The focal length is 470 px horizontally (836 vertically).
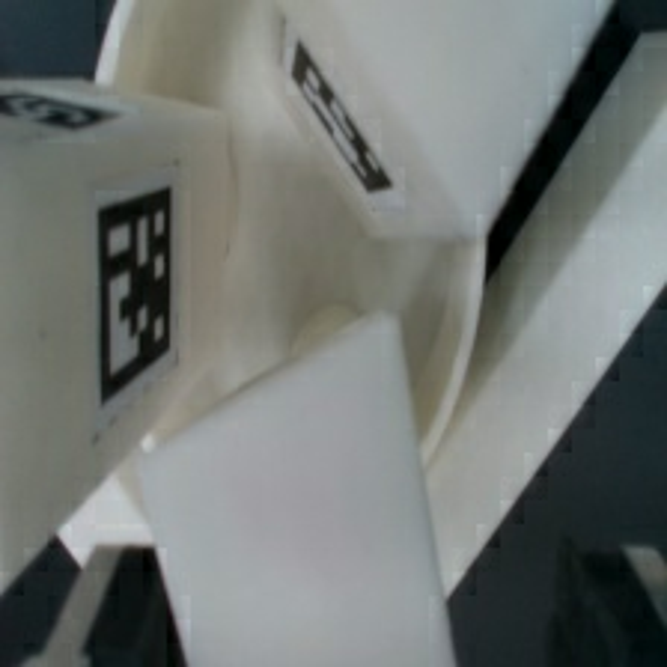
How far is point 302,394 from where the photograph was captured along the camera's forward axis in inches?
2.38

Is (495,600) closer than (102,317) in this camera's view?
No

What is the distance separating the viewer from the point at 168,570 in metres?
0.07

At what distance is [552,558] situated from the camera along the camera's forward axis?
0.17m

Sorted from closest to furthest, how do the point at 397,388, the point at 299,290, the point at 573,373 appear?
the point at 397,388, the point at 573,373, the point at 299,290

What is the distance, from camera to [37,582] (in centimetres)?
17.3

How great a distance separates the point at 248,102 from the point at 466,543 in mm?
94

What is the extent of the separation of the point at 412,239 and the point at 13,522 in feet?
0.34

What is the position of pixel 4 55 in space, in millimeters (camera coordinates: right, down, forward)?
(-100, -46, 141)

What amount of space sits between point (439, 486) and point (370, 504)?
72 millimetres

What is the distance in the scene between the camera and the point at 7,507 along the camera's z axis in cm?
6.8

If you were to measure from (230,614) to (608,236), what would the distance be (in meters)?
0.10

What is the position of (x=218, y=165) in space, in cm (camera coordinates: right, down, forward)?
(-3.1, -2.3, 12.0)

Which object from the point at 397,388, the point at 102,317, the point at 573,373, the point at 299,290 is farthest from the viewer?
the point at 299,290

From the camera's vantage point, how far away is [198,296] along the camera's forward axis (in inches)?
4.61

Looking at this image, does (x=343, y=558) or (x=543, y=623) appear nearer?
(x=343, y=558)

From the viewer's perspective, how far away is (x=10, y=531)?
0.07 metres

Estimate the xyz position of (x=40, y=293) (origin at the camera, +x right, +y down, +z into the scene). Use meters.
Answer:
(-0.044, -0.003, 0.069)

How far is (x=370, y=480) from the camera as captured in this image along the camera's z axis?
0.204 ft

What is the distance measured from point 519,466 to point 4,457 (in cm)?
11.4

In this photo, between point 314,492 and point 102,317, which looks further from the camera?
point 102,317

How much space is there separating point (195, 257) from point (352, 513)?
66mm

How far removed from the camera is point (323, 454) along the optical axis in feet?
0.20
